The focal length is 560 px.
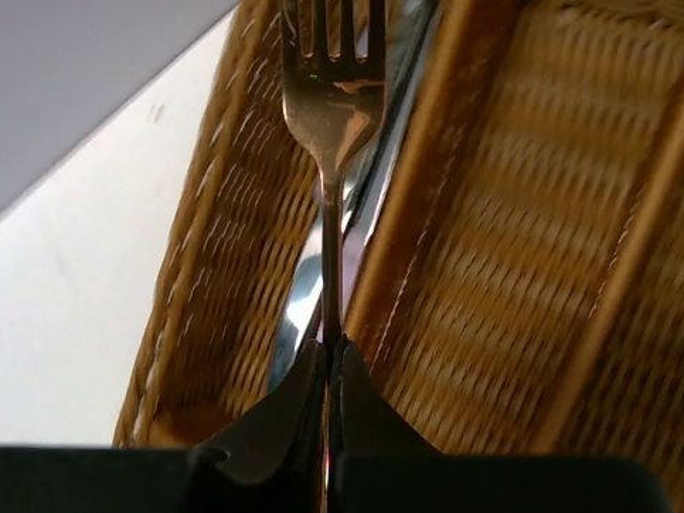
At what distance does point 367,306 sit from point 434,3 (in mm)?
146

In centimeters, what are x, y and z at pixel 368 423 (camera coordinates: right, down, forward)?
(0.4, 2.7, 8.8)

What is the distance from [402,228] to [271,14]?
0.120 m

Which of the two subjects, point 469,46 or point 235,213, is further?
point 235,213

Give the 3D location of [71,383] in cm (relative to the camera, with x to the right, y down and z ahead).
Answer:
(-19.4, 9.1, 39.5)

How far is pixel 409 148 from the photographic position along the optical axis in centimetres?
22.0

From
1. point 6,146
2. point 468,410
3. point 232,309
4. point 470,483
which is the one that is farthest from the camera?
point 6,146

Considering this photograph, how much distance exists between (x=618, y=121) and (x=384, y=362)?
0.152 meters

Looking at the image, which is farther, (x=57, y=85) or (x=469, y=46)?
(x=57, y=85)

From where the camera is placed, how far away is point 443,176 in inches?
10.47

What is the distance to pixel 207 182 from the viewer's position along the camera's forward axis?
0.889ft

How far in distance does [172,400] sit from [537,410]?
7.12 inches

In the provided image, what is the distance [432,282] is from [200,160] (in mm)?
126

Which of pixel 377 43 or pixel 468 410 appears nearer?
pixel 377 43

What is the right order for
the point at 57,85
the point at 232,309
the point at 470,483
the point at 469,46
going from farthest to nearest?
the point at 57,85 > the point at 232,309 > the point at 469,46 > the point at 470,483

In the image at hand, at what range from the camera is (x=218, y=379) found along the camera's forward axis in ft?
1.021

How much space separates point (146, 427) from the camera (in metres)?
0.274

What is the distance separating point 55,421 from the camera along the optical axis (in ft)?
1.318

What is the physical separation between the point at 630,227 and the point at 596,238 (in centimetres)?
4.5

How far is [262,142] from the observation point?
28.7cm

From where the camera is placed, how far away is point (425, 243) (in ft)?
0.886

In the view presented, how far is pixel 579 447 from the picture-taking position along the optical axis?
0.763 ft

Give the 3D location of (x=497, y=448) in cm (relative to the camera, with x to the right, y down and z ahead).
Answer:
(7.3, 9.0, 25.2)
